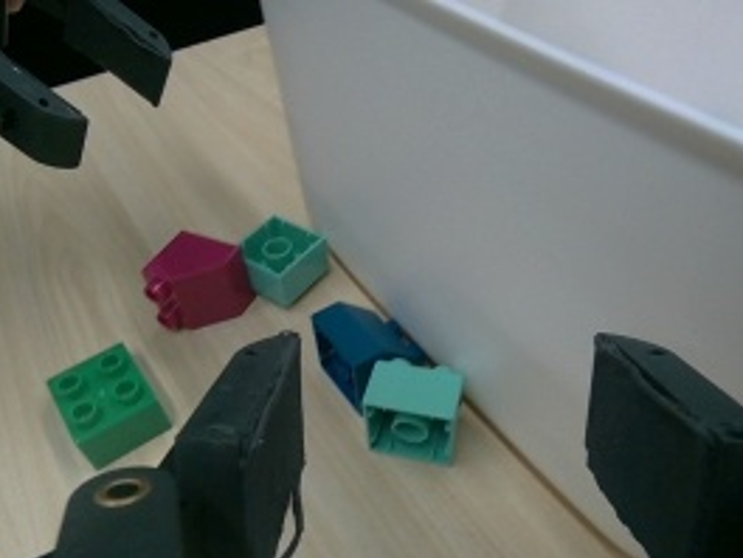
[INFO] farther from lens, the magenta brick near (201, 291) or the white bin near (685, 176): The magenta brick
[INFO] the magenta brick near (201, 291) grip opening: 4.0 cm
